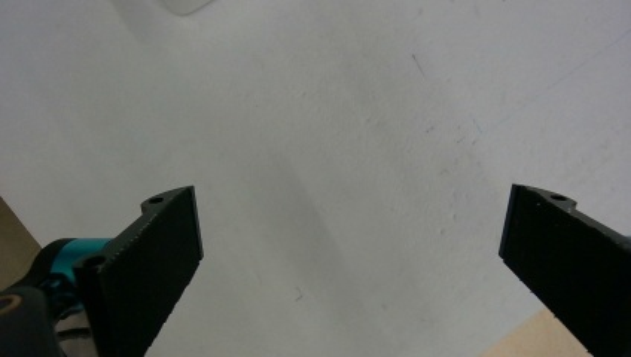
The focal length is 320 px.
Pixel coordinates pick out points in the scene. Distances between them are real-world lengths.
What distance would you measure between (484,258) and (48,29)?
28.5 centimetres

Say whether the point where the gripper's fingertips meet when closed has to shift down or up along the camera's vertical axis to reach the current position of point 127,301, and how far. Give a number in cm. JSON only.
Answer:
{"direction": "down", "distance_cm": 1.8}

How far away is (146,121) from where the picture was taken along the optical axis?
0.179 m

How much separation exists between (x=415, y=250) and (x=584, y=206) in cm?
11.9

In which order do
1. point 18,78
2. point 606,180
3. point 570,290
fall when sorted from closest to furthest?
1. point 570,290
2. point 18,78
3. point 606,180

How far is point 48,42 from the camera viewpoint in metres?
0.172

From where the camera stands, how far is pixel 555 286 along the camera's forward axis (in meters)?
0.078

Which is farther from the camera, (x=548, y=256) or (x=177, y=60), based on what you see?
(x=177, y=60)

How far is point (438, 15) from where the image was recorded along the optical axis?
7.66 inches

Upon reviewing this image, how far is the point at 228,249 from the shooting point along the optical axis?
0.617 ft

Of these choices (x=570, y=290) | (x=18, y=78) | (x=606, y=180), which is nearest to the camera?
(x=570, y=290)

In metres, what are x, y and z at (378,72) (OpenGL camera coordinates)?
(0.038, 0.063, -0.192)

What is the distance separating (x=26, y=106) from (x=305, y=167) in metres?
0.154

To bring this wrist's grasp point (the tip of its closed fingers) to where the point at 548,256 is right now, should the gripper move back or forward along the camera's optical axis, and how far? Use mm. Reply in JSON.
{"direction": "back", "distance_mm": 31}

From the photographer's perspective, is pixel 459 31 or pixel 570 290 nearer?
pixel 570 290

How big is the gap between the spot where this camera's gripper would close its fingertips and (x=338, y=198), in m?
0.082

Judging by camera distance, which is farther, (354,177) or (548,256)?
(354,177)

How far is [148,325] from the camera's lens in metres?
0.073

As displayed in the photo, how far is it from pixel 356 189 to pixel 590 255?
0.130 m

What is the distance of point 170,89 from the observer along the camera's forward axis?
180 mm

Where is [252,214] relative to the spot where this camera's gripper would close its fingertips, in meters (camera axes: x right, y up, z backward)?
(-0.045, -0.015, -0.076)

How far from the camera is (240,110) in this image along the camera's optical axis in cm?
18.5

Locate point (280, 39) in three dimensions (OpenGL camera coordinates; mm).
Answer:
(-20, 80, -185)

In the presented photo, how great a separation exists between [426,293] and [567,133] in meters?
0.139

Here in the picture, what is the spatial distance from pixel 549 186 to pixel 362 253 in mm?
131

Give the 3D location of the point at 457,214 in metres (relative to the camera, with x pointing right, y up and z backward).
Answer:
(0.089, -0.023, -0.203)

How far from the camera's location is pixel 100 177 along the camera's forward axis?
0.585ft
